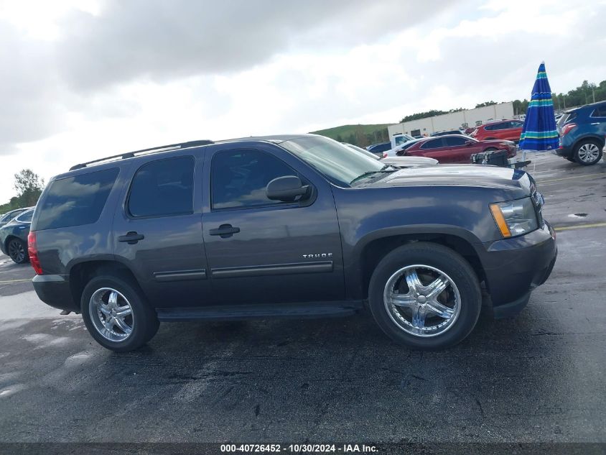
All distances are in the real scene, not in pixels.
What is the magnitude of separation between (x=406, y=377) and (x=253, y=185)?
1.99 meters

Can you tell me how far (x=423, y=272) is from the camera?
3.97 metres

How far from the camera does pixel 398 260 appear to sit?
391cm

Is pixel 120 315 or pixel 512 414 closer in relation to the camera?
pixel 512 414

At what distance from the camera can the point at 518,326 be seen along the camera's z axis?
426 centimetres

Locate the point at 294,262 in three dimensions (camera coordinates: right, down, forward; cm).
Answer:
(-7, 29, 420)

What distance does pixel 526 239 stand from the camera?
12.2ft

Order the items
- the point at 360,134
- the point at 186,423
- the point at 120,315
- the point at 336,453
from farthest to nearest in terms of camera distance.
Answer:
the point at 360,134, the point at 120,315, the point at 186,423, the point at 336,453

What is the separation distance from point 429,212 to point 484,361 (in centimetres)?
115

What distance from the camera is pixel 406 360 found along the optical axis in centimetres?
393

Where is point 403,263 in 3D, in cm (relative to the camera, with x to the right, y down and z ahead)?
(77, 27, 391)

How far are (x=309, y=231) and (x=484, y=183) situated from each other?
4.57 ft

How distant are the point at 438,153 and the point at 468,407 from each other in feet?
60.2

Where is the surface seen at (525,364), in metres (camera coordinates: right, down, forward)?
(1.57, 0.96, 3.59)

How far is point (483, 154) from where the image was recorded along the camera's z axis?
981cm

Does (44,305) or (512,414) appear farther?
(44,305)

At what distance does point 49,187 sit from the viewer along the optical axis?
544cm

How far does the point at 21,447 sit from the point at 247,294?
197 cm

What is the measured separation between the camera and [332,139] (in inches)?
222

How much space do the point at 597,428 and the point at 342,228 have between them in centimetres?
210

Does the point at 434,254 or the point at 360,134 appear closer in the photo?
the point at 434,254

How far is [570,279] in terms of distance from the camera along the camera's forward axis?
5.19 meters

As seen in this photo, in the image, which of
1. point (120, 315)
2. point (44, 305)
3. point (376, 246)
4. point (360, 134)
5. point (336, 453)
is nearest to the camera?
point (336, 453)
